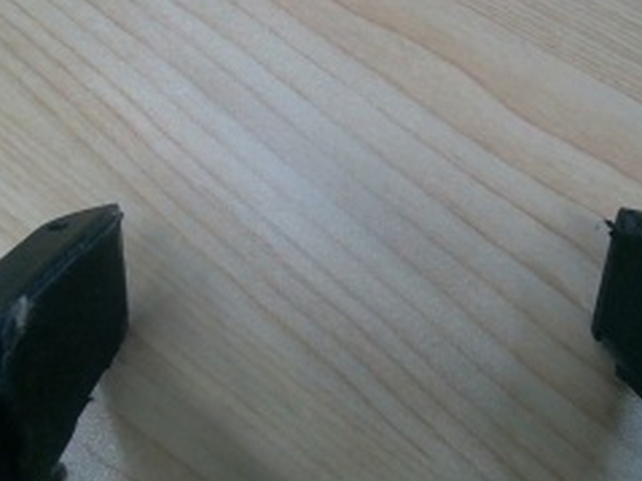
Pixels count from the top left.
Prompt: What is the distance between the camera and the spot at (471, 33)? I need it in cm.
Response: 13.6 centimeters

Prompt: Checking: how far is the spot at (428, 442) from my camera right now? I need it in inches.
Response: 3.9 inches

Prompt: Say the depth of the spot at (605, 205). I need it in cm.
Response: 11.6 centimeters

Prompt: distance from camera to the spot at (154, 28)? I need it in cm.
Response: 13.7 centimeters

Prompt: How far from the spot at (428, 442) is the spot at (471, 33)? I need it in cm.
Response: 9.2 centimeters

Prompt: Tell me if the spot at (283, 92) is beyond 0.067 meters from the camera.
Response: yes

